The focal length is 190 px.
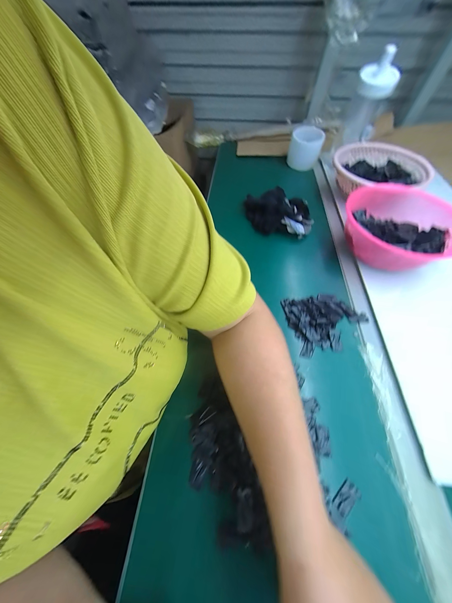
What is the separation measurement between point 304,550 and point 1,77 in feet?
1.022

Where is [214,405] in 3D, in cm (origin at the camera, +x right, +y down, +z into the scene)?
(-1.5, 14.1, 26.3)

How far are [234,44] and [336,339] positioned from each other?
3.092ft

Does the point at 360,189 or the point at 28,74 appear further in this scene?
the point at 360,189

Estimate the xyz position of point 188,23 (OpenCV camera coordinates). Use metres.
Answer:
(-0.118, -0.873, 0.609)

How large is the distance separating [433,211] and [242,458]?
53.9cm

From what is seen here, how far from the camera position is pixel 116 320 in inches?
6.00

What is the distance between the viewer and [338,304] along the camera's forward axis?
342mm

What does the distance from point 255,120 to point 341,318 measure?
2.955 feet

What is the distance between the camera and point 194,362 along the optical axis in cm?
29.8

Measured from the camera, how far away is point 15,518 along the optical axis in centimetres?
13.6

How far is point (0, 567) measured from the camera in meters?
0.136

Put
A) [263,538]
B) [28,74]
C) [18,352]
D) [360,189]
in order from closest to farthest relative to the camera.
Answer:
1. [28,74]
2. [18,352]
3. [263,538]
4. [360,189]

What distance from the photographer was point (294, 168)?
0.587 m

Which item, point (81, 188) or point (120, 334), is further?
point (120, 334)

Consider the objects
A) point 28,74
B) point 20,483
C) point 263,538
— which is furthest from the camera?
point 263,538

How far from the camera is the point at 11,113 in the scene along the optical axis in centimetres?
8.6

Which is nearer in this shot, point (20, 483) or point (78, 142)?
point (78, 142)

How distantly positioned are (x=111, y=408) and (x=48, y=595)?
187mm

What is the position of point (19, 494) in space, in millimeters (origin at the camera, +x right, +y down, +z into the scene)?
(-148, 138, 139)

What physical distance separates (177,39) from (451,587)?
4.225ft

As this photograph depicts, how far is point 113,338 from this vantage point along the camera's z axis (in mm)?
157

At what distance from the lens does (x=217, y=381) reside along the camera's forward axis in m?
0.287
